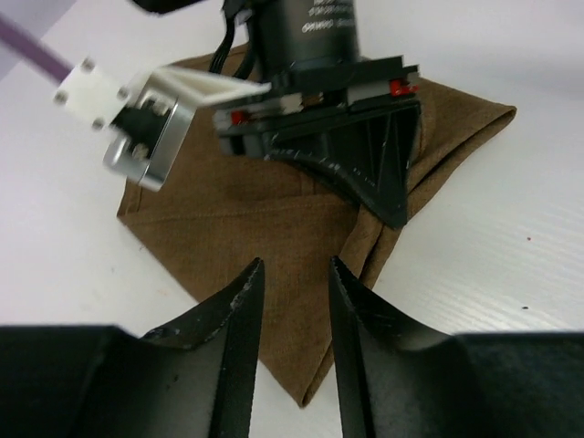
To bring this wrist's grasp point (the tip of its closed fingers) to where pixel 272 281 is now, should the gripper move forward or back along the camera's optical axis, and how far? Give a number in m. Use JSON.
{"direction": "forward", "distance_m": 0.103}

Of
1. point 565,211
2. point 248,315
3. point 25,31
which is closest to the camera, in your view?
point 248,315

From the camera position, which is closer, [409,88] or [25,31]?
[409,88]

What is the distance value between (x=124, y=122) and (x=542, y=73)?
29.5 centimetres

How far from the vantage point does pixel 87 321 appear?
0.932 ft

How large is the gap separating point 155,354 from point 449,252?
227 millimetres

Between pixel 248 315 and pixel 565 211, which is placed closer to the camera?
pixel 248 315

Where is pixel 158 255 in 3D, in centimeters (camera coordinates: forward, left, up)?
(28.8, 11.2, -2.8)

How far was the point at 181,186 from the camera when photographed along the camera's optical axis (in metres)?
0.312

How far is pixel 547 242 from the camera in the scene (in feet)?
0.731

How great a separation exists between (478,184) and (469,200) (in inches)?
0.53

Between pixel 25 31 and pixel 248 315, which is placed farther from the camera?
pixel 25 31

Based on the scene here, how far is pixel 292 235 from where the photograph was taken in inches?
10.30

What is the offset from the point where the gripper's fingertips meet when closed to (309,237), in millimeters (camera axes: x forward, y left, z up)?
(109, -11, 6)

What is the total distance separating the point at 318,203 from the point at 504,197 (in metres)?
0.127

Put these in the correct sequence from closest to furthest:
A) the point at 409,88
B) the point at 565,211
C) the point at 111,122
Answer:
the point at 111,122 → the point at 409,88 → the point at 565,211

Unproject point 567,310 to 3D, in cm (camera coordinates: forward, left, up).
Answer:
(20.6, -15.7, -5.2)

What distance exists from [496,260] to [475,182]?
0.186 ft

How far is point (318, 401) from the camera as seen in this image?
220mm

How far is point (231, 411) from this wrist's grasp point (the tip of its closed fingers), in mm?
74

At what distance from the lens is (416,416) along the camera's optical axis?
5.1cm

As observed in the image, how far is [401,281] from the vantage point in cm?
23.6

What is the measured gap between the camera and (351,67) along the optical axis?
16.4cm

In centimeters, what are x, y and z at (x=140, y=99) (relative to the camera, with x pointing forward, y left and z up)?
(13.9, 6.1, 4.8)

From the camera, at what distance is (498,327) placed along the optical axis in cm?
21.3

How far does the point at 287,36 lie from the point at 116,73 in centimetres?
32.2

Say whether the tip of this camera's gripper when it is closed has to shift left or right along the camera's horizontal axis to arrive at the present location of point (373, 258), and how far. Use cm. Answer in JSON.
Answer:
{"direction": "right", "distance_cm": 5.2}
